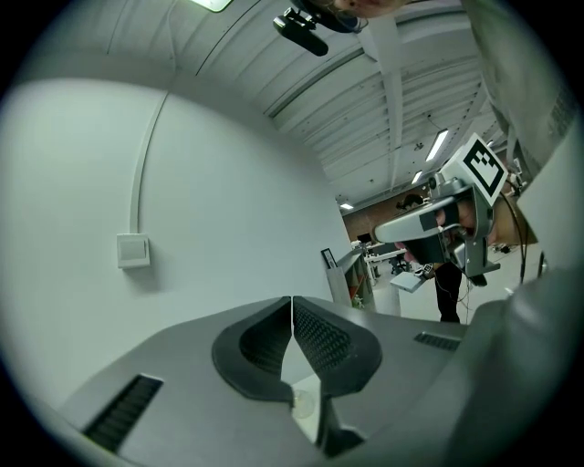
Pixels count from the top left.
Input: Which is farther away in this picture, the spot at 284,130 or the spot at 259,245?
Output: Probably the spot at 284,130.
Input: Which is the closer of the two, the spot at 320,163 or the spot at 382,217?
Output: It's the spot at 320,163.
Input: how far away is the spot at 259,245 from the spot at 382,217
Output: 228.3 in
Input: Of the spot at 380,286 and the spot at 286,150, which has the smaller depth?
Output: The spot at 286,150, by the look of it.
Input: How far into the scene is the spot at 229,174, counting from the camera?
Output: About 23.0 in from the camera.
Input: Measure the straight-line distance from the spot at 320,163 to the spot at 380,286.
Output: Around 127.0 in.
